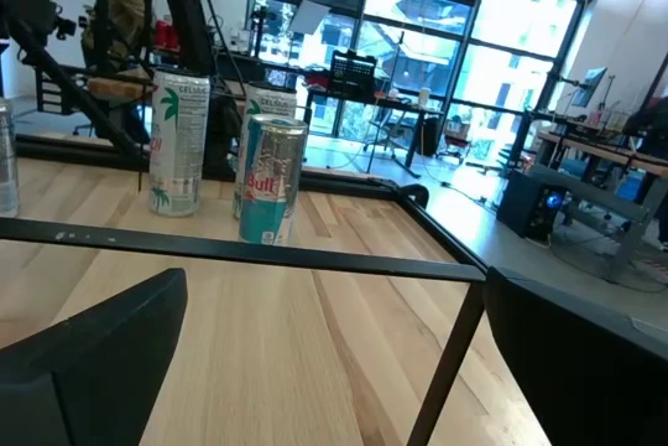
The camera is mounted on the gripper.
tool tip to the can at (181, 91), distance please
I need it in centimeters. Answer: About 36.1cm.
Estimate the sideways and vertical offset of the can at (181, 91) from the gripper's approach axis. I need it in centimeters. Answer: Left by 13.7cm, up by 4.0cm.
